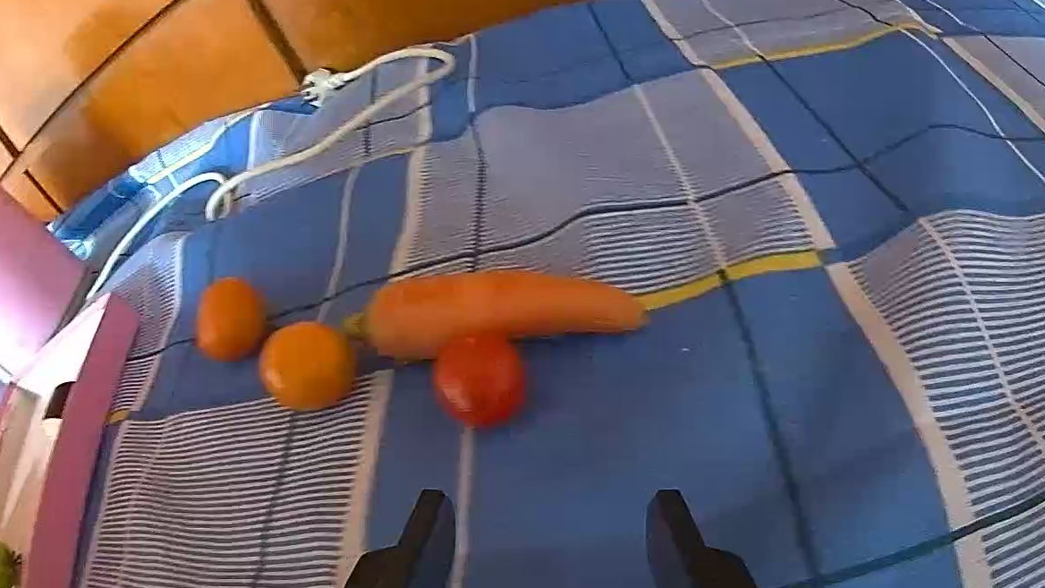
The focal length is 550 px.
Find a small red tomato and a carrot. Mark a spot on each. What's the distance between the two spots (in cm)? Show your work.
Small red tomato: at (479, 379), depth ~ 16.4 cm
Carrot: at (414, 315), depth ~ 18.4 cm
Offset across the image ~ 3.3 cm
Depth offset = 18.4 - 16.4 = 2.0 cm
Distance = sqrt(offset across the image**2 + depth offset**2) = sqrt(3.3**2 + 2.0**2) = 3.9 cm
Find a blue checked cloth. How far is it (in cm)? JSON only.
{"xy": [955, 278], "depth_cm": 14.6}
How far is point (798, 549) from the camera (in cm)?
11.8
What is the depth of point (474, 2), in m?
0.38
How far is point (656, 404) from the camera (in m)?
0.16
